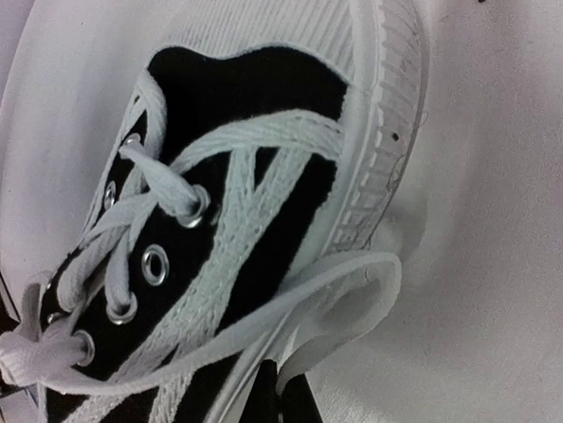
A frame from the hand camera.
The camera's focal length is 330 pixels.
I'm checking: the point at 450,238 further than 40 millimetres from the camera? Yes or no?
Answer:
Yes.
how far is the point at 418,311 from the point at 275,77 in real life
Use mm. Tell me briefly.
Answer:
Looks like 75 millimetres.
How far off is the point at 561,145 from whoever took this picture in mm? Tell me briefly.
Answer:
About 67 millimetres.
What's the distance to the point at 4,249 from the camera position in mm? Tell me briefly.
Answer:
About 330 millimetres.
